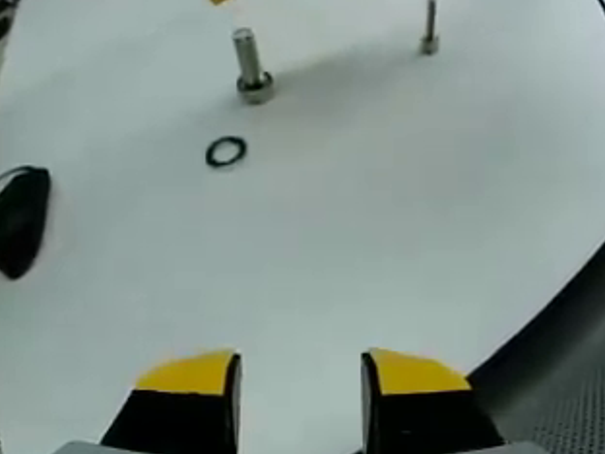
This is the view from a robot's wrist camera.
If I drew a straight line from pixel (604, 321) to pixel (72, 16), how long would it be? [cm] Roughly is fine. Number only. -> 85
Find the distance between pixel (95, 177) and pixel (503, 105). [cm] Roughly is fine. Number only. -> 37
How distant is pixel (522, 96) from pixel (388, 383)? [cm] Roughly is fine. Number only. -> 33
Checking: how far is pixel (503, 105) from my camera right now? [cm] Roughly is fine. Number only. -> 32
